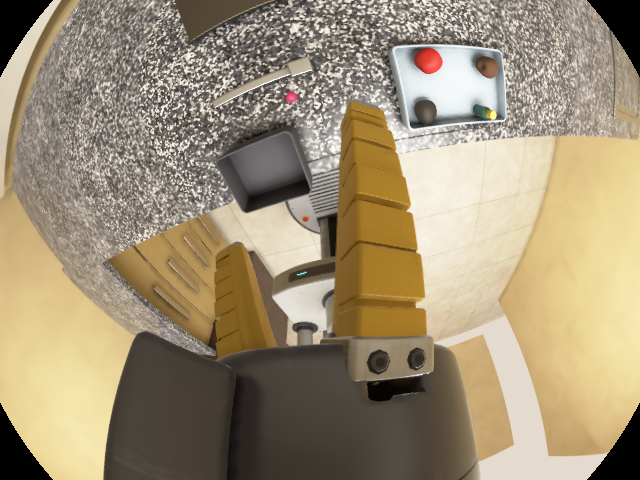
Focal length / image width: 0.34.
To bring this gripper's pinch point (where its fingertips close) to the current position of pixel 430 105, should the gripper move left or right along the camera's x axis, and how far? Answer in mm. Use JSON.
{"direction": "right", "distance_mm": 171}

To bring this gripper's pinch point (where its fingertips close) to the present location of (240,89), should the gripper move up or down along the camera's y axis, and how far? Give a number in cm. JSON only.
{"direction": "up", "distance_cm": 22.7}

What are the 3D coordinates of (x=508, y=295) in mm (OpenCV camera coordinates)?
(2806, 826, 2281)

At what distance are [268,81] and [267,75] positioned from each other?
0.010 m

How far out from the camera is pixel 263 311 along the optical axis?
10.5 centimetres

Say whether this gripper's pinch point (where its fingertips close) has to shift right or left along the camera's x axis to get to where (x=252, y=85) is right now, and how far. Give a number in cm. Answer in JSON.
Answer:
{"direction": "left", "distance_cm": 10.8}

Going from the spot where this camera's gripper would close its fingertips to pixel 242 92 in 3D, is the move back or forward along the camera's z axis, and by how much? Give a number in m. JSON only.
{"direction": "forward", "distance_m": 0.130}

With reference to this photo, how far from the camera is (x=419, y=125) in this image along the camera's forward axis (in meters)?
0.297

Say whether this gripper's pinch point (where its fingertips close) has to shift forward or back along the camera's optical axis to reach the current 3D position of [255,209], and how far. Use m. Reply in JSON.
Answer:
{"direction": "forward", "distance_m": 0.217}

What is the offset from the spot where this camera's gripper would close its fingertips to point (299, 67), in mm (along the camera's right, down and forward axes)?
(-33, -242, 104)

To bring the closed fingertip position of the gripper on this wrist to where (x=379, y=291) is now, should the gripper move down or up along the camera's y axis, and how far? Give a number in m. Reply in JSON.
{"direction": "down", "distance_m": 0.020}

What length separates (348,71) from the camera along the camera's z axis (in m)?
0.261

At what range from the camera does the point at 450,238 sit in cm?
169.7

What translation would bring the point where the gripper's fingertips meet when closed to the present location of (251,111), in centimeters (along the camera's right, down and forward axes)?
(-11.6, -20.1, 15.9)

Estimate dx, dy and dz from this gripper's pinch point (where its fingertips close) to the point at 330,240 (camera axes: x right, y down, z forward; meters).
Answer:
(0.049, 0.012, 0.935)

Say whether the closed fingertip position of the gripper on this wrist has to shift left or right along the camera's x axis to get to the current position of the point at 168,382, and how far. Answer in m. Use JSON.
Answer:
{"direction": "left", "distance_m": 0.029}

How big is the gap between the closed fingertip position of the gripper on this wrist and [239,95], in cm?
28.9

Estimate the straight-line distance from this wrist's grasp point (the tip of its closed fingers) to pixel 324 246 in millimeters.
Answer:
918

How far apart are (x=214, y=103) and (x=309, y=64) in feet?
0.541
